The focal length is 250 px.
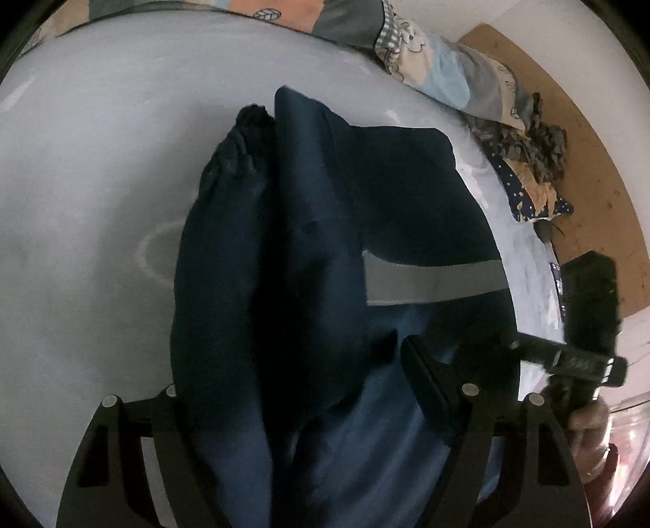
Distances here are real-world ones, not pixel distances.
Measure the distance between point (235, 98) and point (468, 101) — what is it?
1.911 feet

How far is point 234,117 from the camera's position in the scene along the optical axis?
0.176 meters

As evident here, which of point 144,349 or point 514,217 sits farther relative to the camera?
point 514,217

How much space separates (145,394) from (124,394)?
0.043ft

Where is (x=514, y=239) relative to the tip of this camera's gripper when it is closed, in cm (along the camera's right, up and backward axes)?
(39.1, 10.2, -26.8)

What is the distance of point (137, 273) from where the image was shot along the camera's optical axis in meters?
0.110

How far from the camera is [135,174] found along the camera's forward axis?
123 mm

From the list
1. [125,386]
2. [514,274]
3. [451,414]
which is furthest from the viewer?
[514,274]

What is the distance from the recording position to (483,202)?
14.03 inches

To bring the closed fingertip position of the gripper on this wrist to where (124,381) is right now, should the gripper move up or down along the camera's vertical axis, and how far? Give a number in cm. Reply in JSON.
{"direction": "down", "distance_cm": 2.1}

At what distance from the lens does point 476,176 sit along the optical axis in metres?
0.392

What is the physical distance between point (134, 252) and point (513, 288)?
461mm

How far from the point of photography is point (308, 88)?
0.243 m

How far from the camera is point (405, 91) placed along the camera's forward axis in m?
0.403

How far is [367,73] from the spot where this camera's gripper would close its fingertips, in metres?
0.474

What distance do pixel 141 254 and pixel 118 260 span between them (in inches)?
0.62

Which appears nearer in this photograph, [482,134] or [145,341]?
[145,341]

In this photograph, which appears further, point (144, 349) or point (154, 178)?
point (154, 178)

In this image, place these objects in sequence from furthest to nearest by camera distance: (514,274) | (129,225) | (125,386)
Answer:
(514,274), (129,225), (125,386)

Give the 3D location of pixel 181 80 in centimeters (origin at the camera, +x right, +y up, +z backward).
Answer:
(-14.0, 19.1, -16.3)

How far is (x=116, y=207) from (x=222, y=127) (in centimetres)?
10.6

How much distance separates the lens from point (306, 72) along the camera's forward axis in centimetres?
26.0

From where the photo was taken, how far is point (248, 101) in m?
0.190

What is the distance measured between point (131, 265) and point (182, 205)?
0.163 feet

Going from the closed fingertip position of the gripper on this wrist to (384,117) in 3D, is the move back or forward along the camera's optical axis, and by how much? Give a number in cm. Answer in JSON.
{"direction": "forward", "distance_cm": 16.6}

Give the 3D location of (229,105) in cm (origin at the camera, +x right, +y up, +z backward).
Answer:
(-8.5, 15.1, -17.8)

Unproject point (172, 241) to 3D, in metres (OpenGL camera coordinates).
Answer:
(-0.087, 0.018, -0.125)
